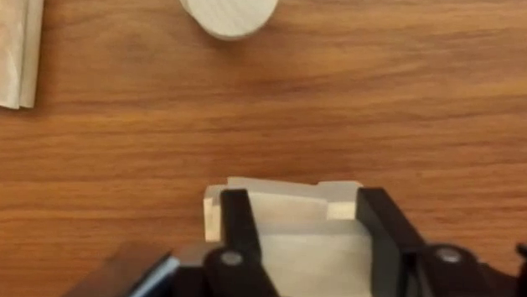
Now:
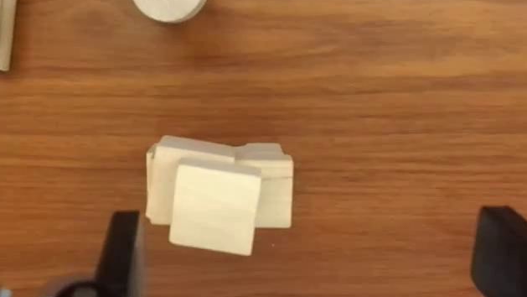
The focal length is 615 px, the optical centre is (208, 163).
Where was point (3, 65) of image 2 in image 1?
[28, 100]
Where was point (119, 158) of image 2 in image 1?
[165, 204]
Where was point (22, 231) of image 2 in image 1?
[52, 295]
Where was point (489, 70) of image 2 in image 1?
out of view
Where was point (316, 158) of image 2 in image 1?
[402, 197]
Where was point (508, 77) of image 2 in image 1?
out of view
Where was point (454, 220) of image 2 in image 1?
out of view
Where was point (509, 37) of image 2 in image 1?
out of view
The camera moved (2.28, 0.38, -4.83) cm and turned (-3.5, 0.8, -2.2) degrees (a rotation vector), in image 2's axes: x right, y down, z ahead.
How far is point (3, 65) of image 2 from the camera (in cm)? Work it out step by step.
In image 1: (28, 100)
Lens distortion: small
With the camera's turn undone = (28, 100) rotated by (3.5, -0.8, 2.2) degrees = (20, 54)
Parallax in x = 20 − 3 = 17 px
Pixels from centre = 20 − 208 = -188 px
Depth = (focal length × move right − pixels from centre × move ahead) ÷ parallax = (615 × 2.28 − (-188) × (-4.83)) ÷ 17 = (1402.2 − 908.04) ÷ 17 = 494.16 ÷ 17 = 29.1 cm
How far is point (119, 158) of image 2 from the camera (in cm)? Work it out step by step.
In image 1: (165, 204)
Lens distortion: small
With the camera's turn undone = (165, 204) rotated by (3.5, -0.8, 2.2) degrees = (156, 165)
Parallax in x = 156 − 119 = 37 px
Pixels from centre = 156 − 208 = -52 px
Depth = (focal length × move right − pixels from centre × move ahead) ÷ parallax = (615 × 2.28 − (-52) × (-4.83)) ÷ 37 = (1402.2 − 251.16) ÷ 37 = 1151.04 ÷ 37 = 31.1 cm
